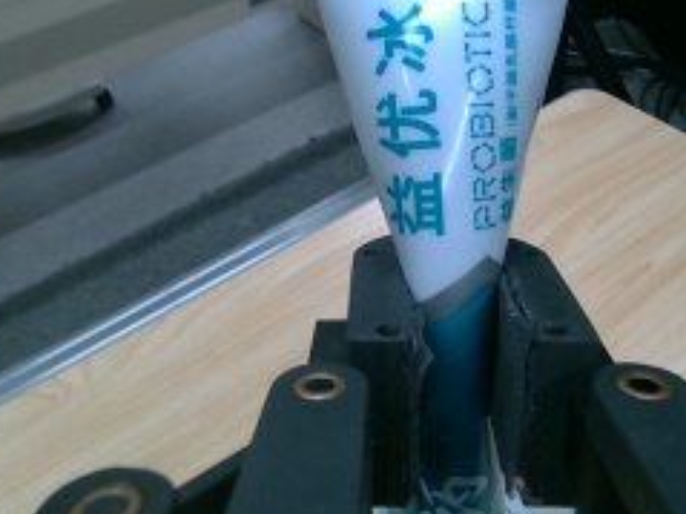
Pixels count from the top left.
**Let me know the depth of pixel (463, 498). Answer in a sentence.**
It's 3.8 inches away.

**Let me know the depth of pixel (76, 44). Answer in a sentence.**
It's 49.4 inches away.

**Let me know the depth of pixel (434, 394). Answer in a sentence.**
It's 3.6 inches away.

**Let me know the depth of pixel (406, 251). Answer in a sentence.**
It's 3.5 inches away.

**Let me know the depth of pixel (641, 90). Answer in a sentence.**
It's 59.4 inches away.

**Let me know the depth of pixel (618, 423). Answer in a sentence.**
It's 2.5 inches away.

